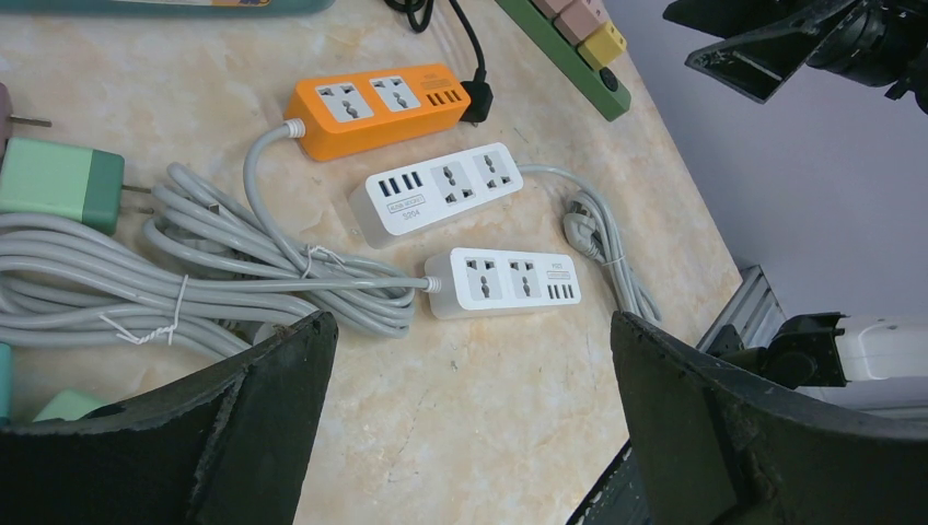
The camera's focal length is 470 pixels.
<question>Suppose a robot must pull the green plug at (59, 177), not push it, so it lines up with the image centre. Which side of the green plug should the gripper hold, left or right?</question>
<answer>Right.</answer>
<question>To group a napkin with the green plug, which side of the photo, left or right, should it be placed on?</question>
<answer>Left.</answer>
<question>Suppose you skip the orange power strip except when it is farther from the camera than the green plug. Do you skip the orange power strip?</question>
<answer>No.</answer>
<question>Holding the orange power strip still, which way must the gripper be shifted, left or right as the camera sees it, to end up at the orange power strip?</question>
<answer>Left.</answer>
